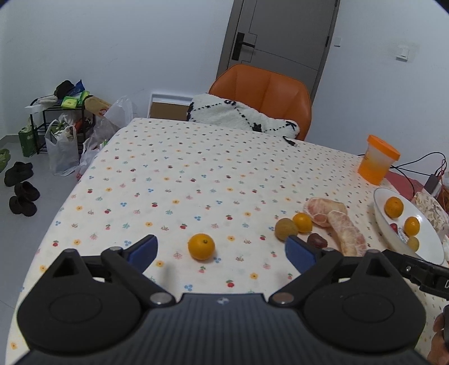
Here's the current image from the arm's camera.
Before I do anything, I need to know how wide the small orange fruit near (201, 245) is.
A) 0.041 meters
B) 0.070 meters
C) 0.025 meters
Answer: C
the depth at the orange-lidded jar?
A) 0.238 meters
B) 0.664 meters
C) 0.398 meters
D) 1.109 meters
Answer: C
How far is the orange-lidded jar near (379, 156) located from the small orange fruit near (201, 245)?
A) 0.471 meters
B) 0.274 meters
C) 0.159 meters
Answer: A
